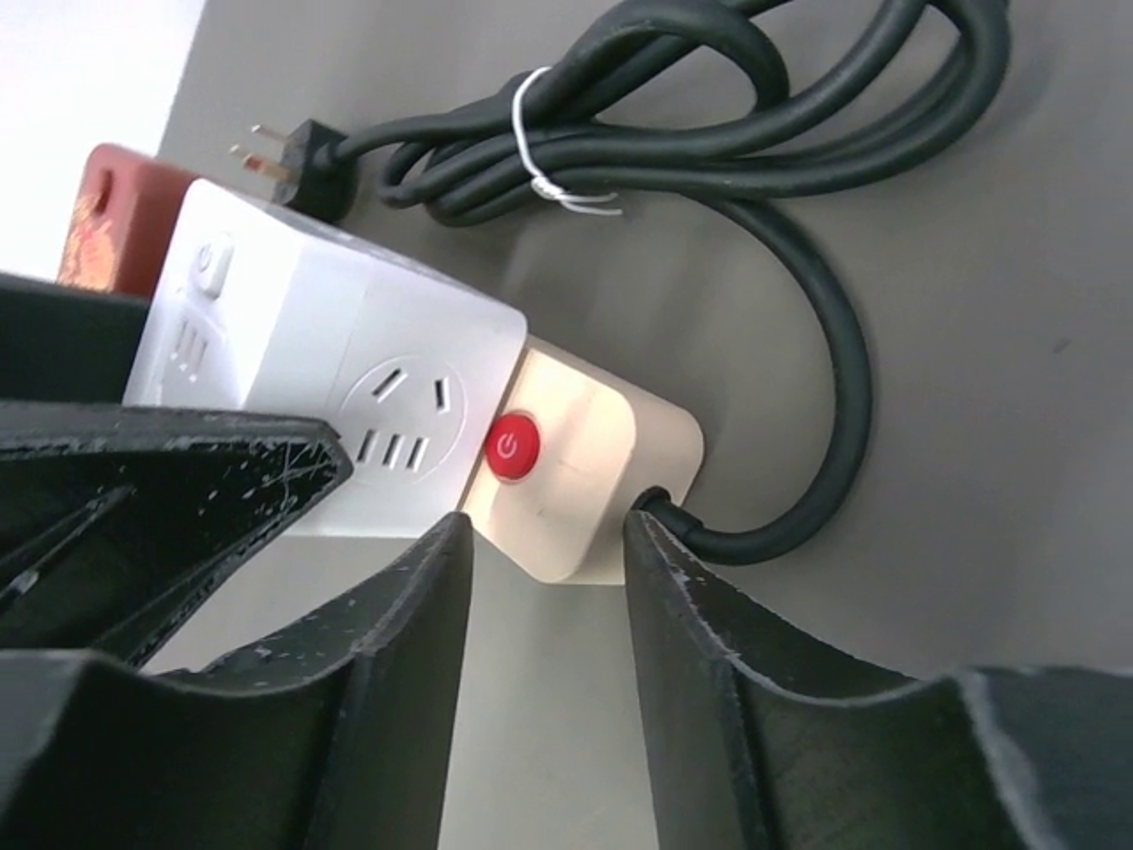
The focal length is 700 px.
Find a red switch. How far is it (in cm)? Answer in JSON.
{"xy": [512, 445], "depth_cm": 15.8}
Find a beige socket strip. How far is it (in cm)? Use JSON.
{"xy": [576, 470], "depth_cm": 14.9}
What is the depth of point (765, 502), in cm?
15.1
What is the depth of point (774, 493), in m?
0.15
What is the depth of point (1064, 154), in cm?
12.4
